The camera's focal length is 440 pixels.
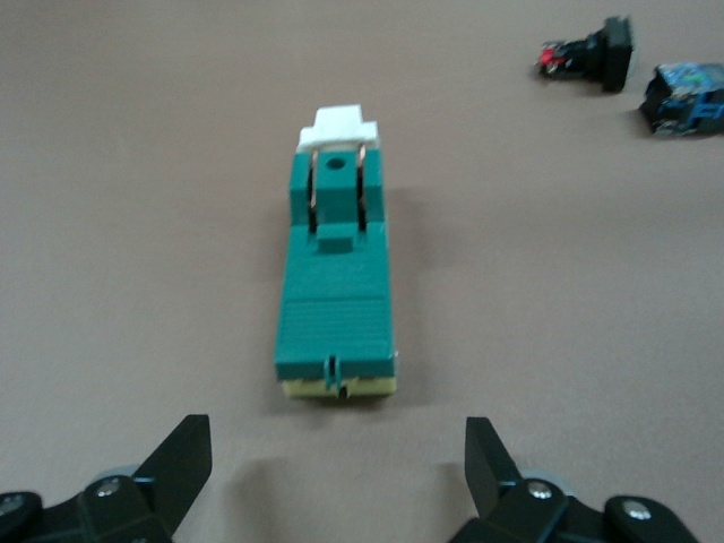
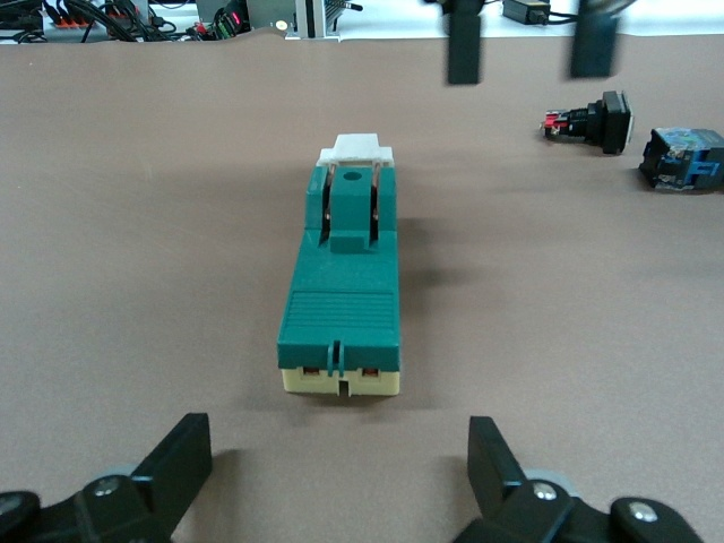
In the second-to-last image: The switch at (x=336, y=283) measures 4.3 cm across.
